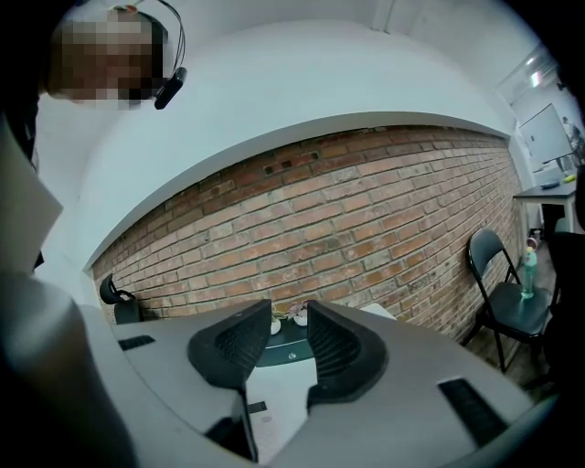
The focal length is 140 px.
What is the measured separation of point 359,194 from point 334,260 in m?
0.274

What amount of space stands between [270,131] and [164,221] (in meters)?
0.670

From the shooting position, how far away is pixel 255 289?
1.643 ft

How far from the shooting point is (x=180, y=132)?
41.9 cm

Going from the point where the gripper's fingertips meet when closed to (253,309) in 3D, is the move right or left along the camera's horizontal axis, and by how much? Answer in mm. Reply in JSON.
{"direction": "left", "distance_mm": 20}

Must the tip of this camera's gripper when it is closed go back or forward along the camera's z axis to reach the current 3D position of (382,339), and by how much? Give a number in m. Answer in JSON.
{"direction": "back", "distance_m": 0.059}

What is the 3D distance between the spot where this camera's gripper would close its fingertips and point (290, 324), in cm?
38.2

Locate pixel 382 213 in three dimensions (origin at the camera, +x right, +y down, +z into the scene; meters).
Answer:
(0.354, -0.074, 0.484)

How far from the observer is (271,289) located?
49.6 centimetres

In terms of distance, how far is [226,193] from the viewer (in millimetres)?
537

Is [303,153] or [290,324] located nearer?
[290,324]

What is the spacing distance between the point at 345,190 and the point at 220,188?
516 mm

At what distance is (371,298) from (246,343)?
548 millimetres

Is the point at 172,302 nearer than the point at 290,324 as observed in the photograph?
No

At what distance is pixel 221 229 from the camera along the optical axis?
529mm

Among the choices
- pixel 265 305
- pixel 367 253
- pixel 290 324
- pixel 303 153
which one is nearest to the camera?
pixel 265 305

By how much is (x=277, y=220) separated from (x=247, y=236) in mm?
132

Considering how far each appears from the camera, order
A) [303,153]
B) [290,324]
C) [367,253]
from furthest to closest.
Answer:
[303,153] → [367,253] → [290,324]

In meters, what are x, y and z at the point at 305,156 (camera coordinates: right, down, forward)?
(0.054, -0.308, 0.520)

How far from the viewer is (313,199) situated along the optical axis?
1.669 feet

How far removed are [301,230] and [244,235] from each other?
219 millimetres

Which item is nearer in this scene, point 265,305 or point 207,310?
point 265,305

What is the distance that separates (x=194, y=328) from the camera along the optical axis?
0.053m

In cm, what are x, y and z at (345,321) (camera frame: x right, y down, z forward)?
(3.1, 5.2, 6.9)

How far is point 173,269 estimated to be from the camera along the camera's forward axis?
1.766ft

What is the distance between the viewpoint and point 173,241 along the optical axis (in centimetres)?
54.7

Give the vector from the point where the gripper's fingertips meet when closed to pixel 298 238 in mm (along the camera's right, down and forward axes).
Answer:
(29, -31, 396)
